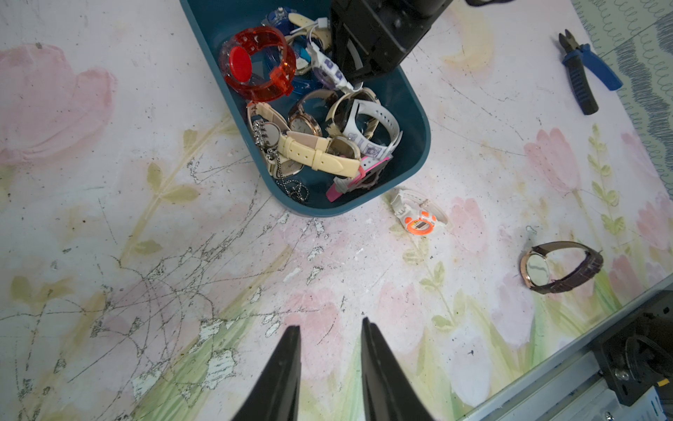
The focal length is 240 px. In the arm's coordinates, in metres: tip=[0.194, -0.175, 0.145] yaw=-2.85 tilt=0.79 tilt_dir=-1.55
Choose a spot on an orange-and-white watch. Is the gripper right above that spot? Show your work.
Orange-and-white watch: at (419, 214)
Where the gripper would land: (293, 305)
Gap right in the image ≈ 0.123 m
Gap up in the image ≈ 0.081 m
Image right, in the arm's axes = (cos(yaw), sin(yaw)) = (cos(-2.85), sin(-2.85)) = (-0.958, -0.287)
Image up, in the arm's axes = (-sin(yaw), cos(yaw)) = (0.287, -0.958)
Move = gap right × image right + gap up × image up = 0.123 × (-0.958, -0.287) + 0.081 × (0.287, -0.958) = (-0.095, -0.113) m
New position = tip + move = (0.194, -0.175) + (-0.095, -0.113) = (0.099, -0.288) m
Length of the move = √((-0.095)² + (-0.113)²) = 0.148 m
Lined up (within 0.02 m)? 0.148 ≥ 0.02, so no
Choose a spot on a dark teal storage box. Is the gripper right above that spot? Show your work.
Dark teal storage box: at (218, 18)
Where the gripper would land: (293, 305)
Gap right in the image ≈ -0.090 m
Gap up in the image ≈ 0.261 m
Image right, in the arm's axes = (cos(yaw), sin(yaw)) = (cos(-2.85), sin(-2.85)) = (-0.958, -0.287)
Image up, in the arm's axes = (-sin(yaw), cos(yaw)) = (0.287, -0.958)
Move = gap right × image right + gap up × image up = -0.090 × (-0.958, -0.287) + 0.261 × (0.287, -0.958) = (0.161, -0.224) m
New position = tip + move = (0.194, -0.175) + (0.161, -0.224) = (0.355, -0.399) m
Length of the move = √(0.161² + (-0.224)²) = 0.276 m
Lined up (within 0.02 m)? 0.276 ≥ 0.02, so no
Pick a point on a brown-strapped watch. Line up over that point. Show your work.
Brown-strapped watch: at (534, 266)
Where the gripper would land: (293, 305)
Gap right in the image ≈ 0.309 m
Gap up in the image ≈ 0.035 m
Image right, in the arm's axes = (cos(yaw), sin(yaw)) = (cos(-2.85), sin(-2.85)) = (-0.958, -0.287)
Image up, in the arm's axes = (-sin(yaw), cos(yaw)) = (0.287, -0.958)
Move = gap right × image right + gap up × image up = 0.309 × (-0.958, -0.287) + 0.035 × (0.287, -0.958) = (-0.286, -0.122) m
New position = tip + move = (0.194, -0.175) + (-0.286, -0.122) = (-0.092, -0.297) m
Length of the move = √((-0.286)² + (-0.122)²) = 0.311 m
Already lined up (within 0.02 m)? 0.311 ≥ 0.02, so no
